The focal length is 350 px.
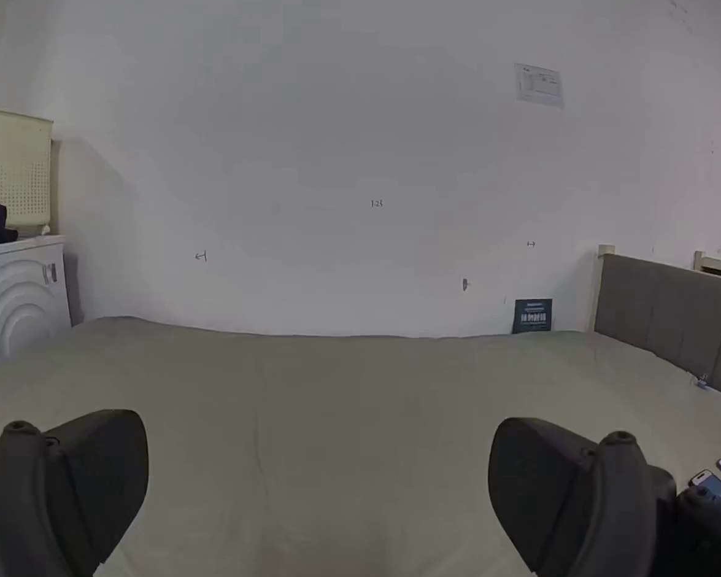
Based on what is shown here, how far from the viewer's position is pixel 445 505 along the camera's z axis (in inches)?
17.92

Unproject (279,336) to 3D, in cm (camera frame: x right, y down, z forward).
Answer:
(-27.7, 16.7, 117.5)

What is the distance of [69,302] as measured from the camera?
47.01 inches

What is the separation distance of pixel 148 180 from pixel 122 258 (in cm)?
33.5

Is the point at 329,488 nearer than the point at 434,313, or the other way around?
the point at 329,488

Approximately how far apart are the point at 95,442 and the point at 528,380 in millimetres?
971

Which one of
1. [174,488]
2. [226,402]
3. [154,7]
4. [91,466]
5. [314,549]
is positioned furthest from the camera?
[154,7]

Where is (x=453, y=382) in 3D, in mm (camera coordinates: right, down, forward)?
(243, 244, 873)

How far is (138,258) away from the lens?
46.19 inches

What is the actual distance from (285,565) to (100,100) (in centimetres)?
164.1

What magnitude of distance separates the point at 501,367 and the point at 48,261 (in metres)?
1.60

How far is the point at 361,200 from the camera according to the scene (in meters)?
1.18

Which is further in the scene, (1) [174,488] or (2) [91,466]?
(1) [174,488]

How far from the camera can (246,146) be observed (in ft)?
3.65

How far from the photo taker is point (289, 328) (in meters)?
1.25

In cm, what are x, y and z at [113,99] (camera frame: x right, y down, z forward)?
(-99.1, -76.1, 102.9)

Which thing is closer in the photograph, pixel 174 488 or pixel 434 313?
pixel 174 488

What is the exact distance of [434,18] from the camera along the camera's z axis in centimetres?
105.3

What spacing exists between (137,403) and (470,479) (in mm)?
673

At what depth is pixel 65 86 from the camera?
98.1 cm

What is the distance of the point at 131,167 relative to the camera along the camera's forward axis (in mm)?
1098

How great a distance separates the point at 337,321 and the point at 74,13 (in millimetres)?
1915

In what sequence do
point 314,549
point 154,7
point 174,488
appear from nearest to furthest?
point 314,549, point 174,488, point 154,7
